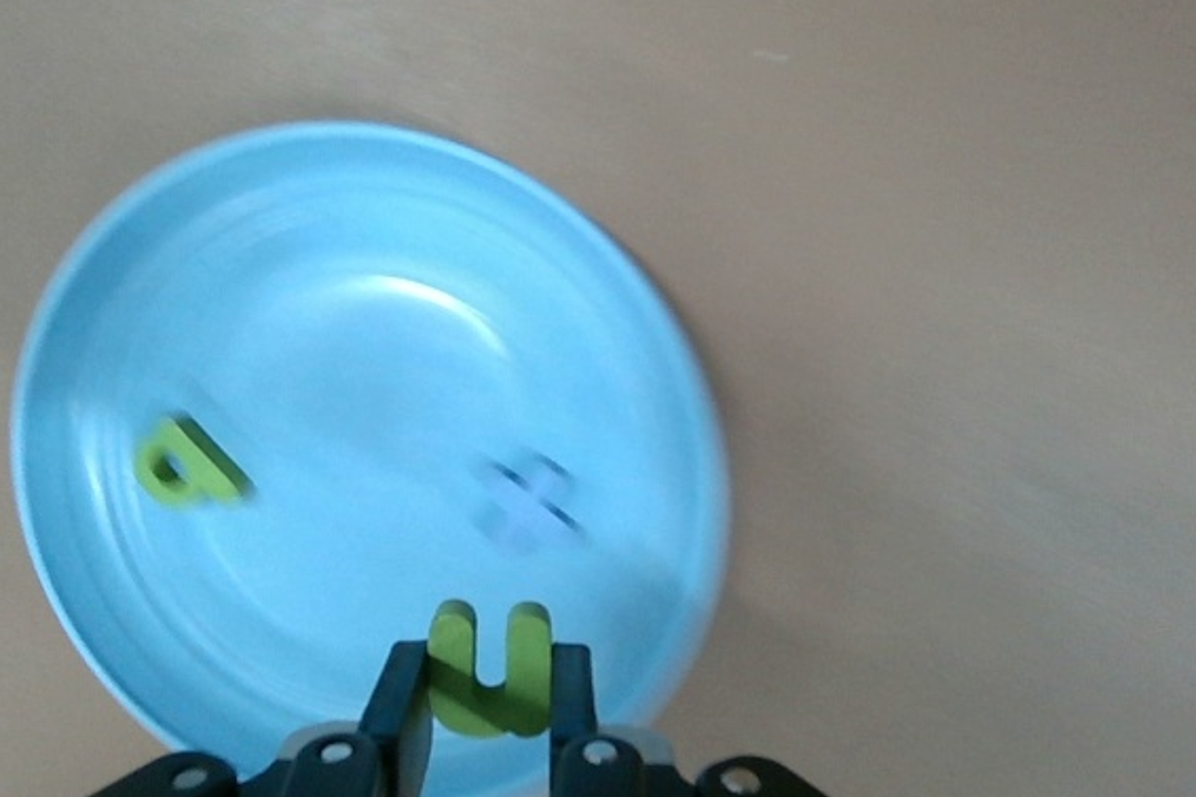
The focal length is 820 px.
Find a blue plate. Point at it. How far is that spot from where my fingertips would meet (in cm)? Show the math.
Where the fingertips would meet: pixel (487, 720), depth ≈ 16.4 cm
Blue plate: pixel (427, 392), depth ≈ 23.7 cm
Ahead = object depth - fingertip depth = 23.7 - 16.4 = 7.3 cm
Right of the fingertips ≈ -2.2 cm
Down from the fingertips ≈ -6.8 cm
Distance = √(ahead² + right² + down²) = √(7.3² + (-2.2)² + (-6.8)²) = 10.2 cm
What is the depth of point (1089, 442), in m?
0.23
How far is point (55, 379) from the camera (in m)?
0.23
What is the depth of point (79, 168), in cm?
24.0
